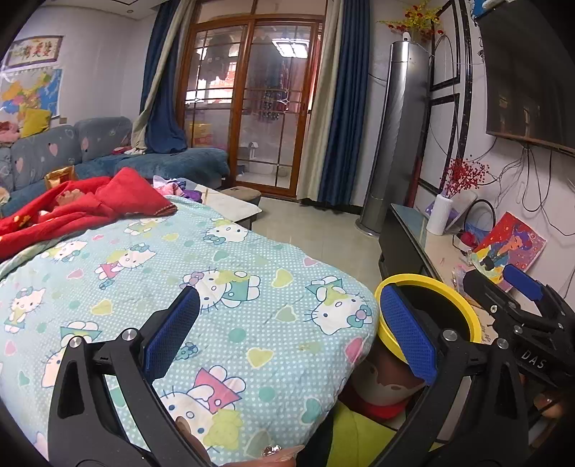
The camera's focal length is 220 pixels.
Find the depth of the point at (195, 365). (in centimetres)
18.6 cm.
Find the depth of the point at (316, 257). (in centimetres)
148.1 cm.
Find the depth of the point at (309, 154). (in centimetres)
204.4 cm.
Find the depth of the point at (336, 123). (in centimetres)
183.3 cm.
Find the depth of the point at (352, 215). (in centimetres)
225.2 cm.
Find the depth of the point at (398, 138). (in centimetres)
153.2 cm.
